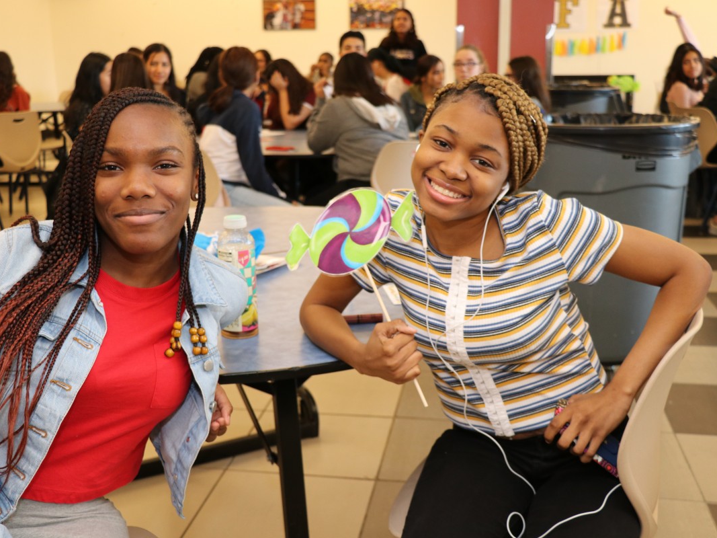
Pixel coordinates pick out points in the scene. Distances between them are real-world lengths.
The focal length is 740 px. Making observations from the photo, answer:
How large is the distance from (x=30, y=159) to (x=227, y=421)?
5.00m

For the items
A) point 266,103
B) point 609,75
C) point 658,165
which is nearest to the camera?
point 658,165

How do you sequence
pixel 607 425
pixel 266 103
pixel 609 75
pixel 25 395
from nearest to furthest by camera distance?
pixel 25 395
pixel 607 425
pixel 266 103
pixel 609 75

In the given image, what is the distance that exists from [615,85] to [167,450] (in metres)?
7.88

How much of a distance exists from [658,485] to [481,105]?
75 cm

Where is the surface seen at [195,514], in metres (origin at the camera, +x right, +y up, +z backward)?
(-0.48, -0.72, -2.19)

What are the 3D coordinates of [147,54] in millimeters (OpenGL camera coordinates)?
(-1558, 1585, -5476)

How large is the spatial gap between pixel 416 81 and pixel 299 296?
4.18 m

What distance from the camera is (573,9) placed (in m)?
9.36

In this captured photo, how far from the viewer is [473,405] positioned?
1419 mm

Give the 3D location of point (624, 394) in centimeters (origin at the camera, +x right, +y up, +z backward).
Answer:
(47, -22, -133)

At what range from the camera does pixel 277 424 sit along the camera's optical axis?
1.49 metres

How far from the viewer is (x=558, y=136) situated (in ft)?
8.82

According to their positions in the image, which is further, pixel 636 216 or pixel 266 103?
pixel 266 103

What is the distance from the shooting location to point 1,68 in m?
6.64

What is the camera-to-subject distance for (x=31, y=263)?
3.72ft

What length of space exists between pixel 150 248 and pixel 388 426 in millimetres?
1675

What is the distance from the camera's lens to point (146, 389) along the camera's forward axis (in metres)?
1.18

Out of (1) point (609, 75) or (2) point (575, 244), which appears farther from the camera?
(1) point (609, 75)

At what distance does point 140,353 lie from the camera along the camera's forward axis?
119 cm

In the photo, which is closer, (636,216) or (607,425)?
(607,425)

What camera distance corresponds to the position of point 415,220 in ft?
4.60

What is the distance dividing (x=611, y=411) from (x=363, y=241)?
535 mm
